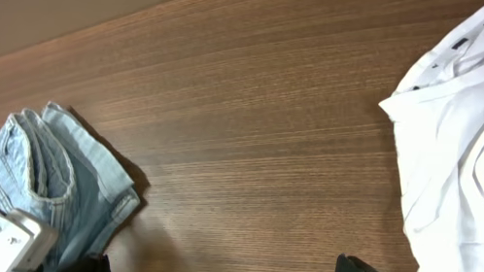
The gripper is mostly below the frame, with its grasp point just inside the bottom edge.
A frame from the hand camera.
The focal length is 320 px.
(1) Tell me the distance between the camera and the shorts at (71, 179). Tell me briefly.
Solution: It's roughly 348 mm from the lens.
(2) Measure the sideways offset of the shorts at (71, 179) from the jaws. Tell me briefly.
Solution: From here, 169 mm left.
